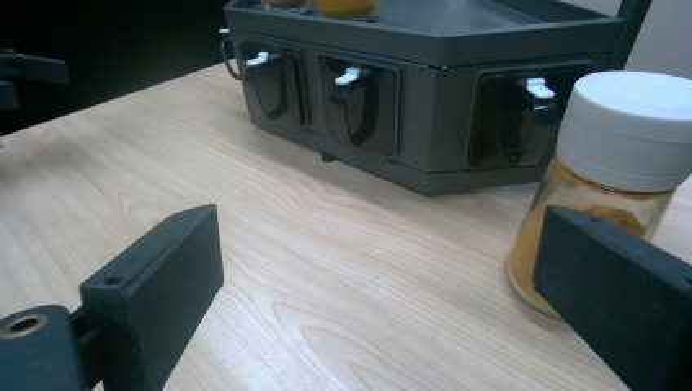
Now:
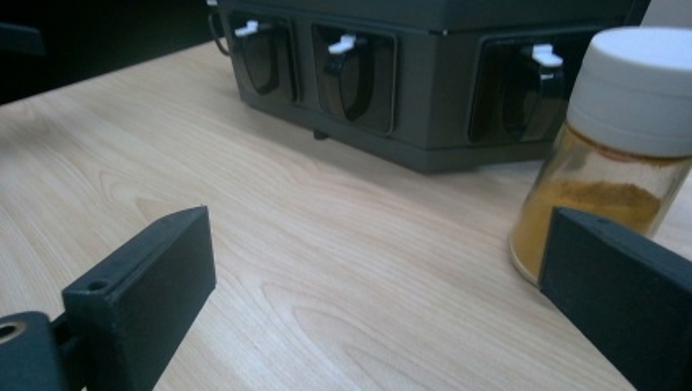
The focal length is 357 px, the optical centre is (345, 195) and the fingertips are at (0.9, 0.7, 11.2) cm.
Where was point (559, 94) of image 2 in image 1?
[553, 123]
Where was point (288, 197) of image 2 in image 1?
[296, 219]
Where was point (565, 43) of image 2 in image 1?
[557, 76]
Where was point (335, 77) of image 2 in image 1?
[341, 105]
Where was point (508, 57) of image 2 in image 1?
[504, 88]
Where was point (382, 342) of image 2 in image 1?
[386, 361]
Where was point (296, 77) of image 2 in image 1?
[304, 103]
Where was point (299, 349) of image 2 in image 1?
[308, 367]
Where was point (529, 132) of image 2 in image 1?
[526, 158]
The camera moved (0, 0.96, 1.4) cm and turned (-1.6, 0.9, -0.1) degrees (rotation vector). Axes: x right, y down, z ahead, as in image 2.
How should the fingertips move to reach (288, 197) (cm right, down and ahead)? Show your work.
In image 1: (296, 219)
Lens distortion: small
With the camera's turn undone = (296, 219) rotated by (1.6, -0.9, 0.1) degrees = (290, 209)
Disparity in y = 209 - 197 = 12 px
Pixels from centre = 209 - 195 = 14 px
Depth = (focal length * move down - pixels from centre * move ahead) / disparity = (357 * 0.96 - 14 * 1.4) / 12 = (342.72 - 19.6) / 12 = 323.12 / 12 = 26.9 cm
Right of the camera = (x - centre x) * depth / focal length = (288 - 345) * 26.9 / 357 = -4.3 cm
Down from the camera = (y - centre y) * depth / focal length = (197 - 195) * 26.9 / 357 = 0.2 cm
From the fingertips = (right, down, depth) - fingertips = (-4.3, 0.2, 26.9) - (0.9, 0.7, 11.2) = (-5.2, -0.5, 15.7) cm
Between the fingers? no
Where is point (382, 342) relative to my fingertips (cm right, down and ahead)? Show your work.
In image 1: (386, 361)
Lens distortion: small
With the camera's turn undone = (386, 361) rotated by (1.6, -0.9, 0.1) degrees = (380, 349)
Disparity in y = 349 - 342 = 7 px, too small to triangulate
Depth by eye ≈ 18.0 cm
Right of the camera = (x - centre x) * depth / focal length = (382 - 345) * 18.0 / 357 = 1.9 cm
Down from the camera = (y - centre y) * depth / focal length = (342 - 195) * 18.0 / 357 = 7.4 cm
From the fingertips = (right, down, depth) - fingertips = (1.9, 7.4, 18.0) - (0.9, 0.7, 11.2) = (1.0, 6.7, 6.8) cm
Between the fingers? no
